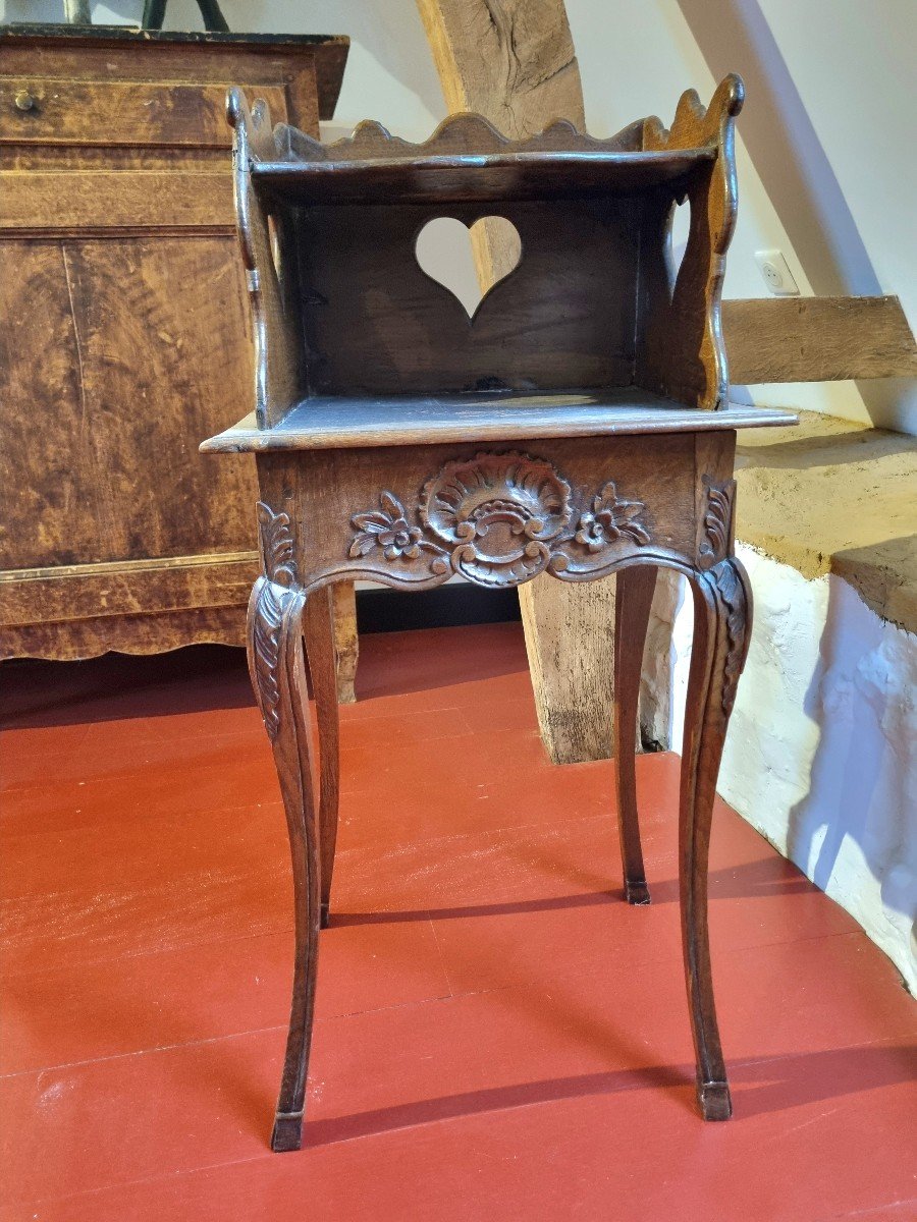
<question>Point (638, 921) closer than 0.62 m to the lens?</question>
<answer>No</answer>
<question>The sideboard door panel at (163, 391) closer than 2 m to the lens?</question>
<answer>Yes</answer>
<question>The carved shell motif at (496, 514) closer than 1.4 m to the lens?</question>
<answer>Yes</answer>
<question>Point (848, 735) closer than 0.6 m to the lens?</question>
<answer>No</answer>
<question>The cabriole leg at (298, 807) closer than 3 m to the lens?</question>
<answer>Yes</answer>
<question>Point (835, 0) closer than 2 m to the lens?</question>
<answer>Yes</answer>
